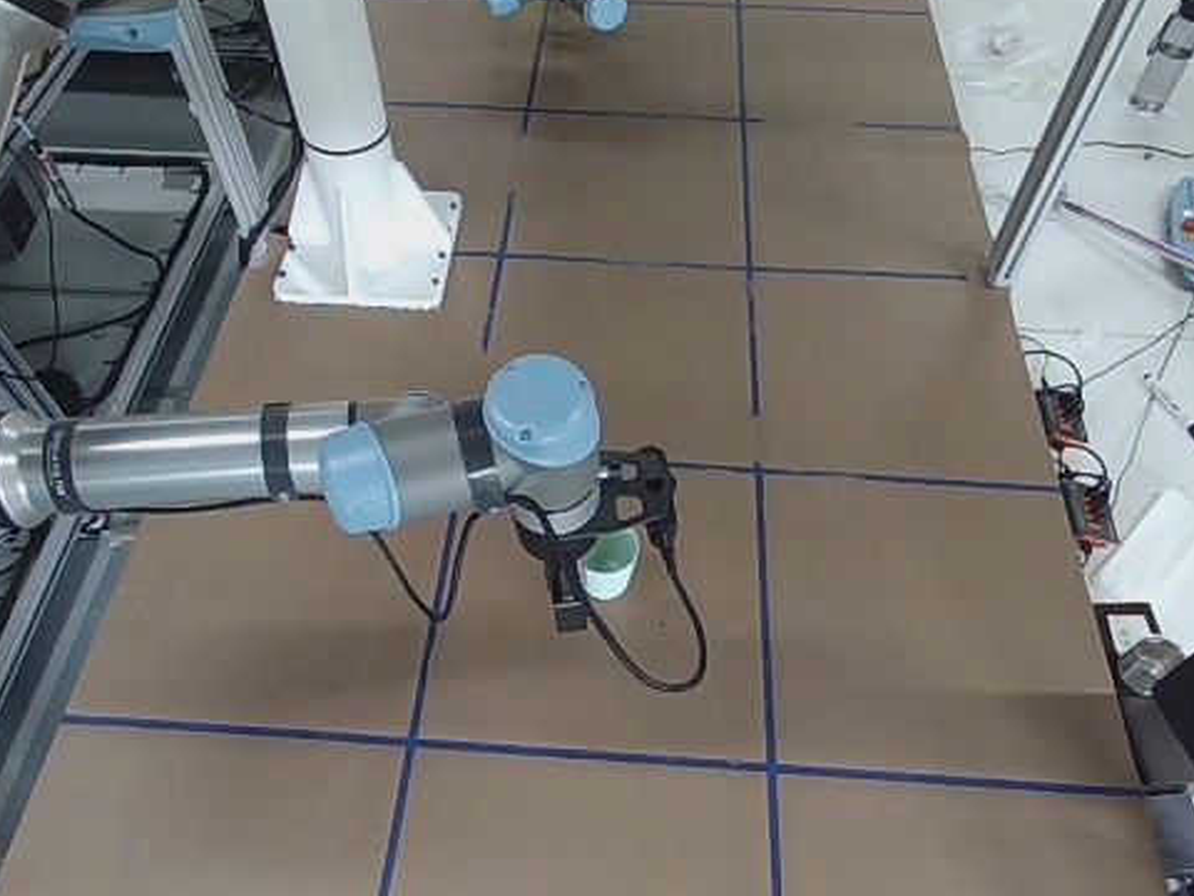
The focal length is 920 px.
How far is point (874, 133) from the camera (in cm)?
168.6
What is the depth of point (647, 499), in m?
0.75
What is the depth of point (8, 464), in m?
0.70
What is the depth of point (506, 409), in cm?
60.7
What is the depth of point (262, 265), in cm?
145.6
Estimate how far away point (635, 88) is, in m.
1.77
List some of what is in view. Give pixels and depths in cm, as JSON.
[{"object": "white pedestal column with base", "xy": [366, 232], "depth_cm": 138.3}, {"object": "clear water bottle", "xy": [1175, 43], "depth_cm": 182.2}]
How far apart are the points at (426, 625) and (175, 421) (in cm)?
45.4
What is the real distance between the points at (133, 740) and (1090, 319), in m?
1.55
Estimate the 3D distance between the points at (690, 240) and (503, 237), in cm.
30.7
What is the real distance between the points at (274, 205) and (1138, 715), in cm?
136.8
